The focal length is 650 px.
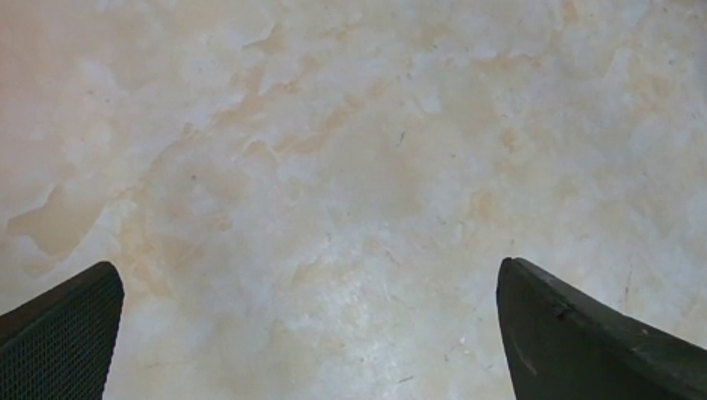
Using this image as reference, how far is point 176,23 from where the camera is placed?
1.114ft

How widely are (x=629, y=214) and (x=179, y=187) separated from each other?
283mm

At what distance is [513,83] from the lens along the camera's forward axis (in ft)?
1.363

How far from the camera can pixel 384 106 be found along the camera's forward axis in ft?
1.235

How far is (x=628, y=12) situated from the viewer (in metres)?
0.468

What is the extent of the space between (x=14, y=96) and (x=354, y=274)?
0.191m

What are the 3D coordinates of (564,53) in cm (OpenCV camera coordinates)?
(13.9, -9.7, 43.8)

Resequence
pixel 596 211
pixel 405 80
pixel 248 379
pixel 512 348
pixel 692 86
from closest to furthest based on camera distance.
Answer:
pixel 512 348 < pixel 248 379 < pixel 405 80 < pixel 596 211 < pixel 692 86

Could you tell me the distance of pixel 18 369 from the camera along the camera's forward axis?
0.306ft

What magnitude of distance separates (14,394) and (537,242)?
34.2cm

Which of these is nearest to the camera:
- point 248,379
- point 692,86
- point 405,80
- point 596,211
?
point 248,379

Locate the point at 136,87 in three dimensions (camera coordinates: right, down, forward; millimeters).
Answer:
(-111, -57, 324)

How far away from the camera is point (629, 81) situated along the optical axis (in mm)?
453

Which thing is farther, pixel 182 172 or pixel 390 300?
pixel 390 300

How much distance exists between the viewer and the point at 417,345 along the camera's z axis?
35.1 cm

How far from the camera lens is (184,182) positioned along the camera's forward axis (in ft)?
1.059

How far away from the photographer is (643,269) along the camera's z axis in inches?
16.55

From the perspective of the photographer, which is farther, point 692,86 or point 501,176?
point 692,86

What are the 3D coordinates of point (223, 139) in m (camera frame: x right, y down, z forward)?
(-0.068, -0.032, 0.335)

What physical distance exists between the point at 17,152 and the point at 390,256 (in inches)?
7.71

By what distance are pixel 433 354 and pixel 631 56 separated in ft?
0.842

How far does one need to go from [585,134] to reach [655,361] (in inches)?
14.18

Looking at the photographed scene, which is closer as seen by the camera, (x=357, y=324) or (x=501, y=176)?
(x=357, y=324)
